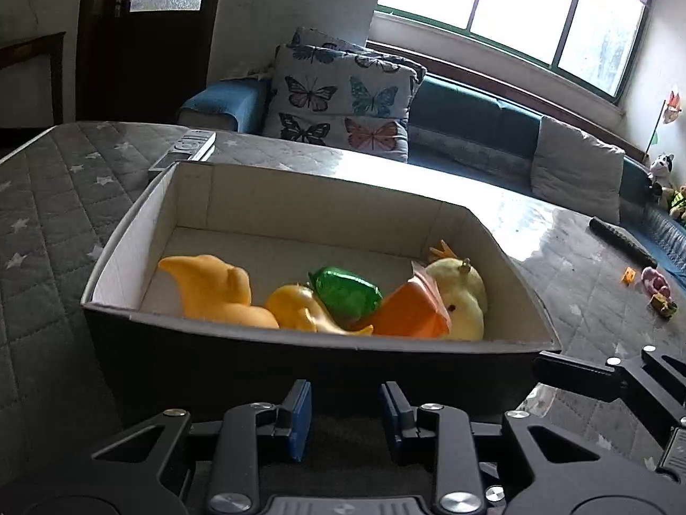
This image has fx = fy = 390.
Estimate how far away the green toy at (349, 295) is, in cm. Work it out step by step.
Real size ≈ 4.4 cm
Edges: (327, 266), (366, 317)
Size in the image = √((366 - 327)² + (317 - 266)²) = 64 px
Distance = focal length · real size / size in the image = 390 · 4.4 / 64 = 26.8 cm
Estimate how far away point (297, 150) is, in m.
0.576
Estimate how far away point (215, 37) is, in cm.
162.6
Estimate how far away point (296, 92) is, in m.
1.496
